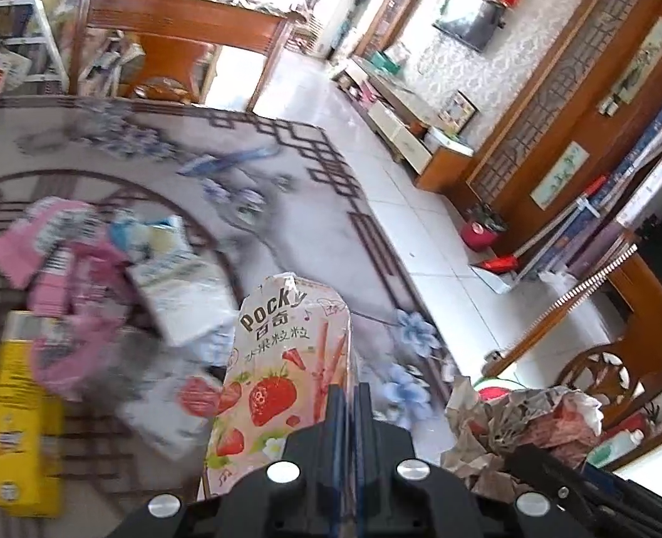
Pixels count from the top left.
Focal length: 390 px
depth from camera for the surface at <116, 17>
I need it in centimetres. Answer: 49 cm
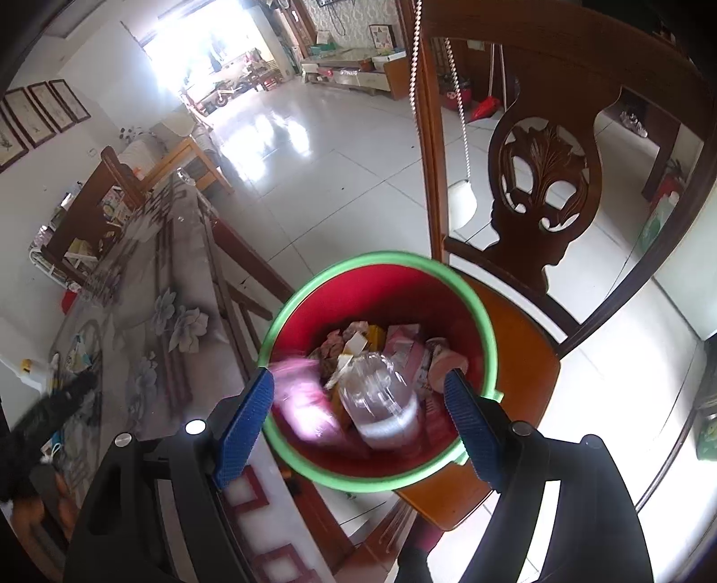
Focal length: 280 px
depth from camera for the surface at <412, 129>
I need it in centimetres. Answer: 156 cm
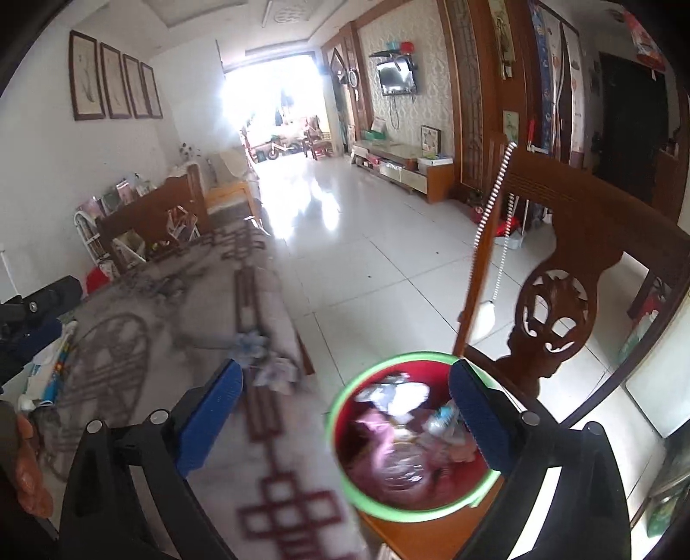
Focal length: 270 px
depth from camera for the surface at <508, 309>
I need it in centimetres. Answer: 125 cm
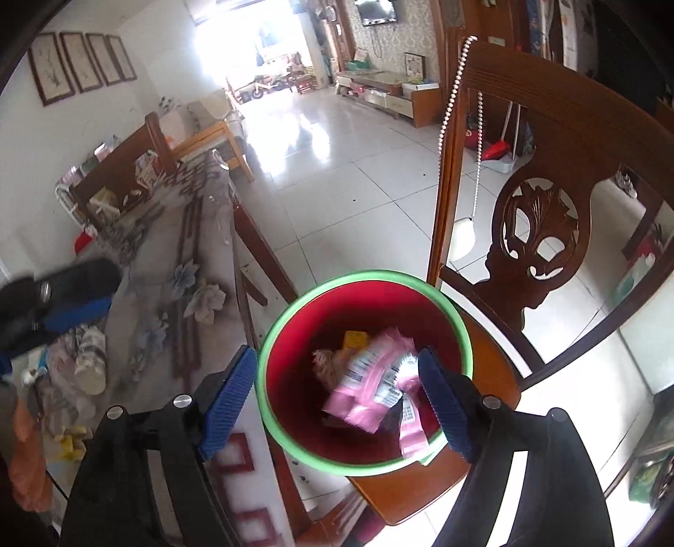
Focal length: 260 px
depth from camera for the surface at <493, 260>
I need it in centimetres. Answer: 39 cm
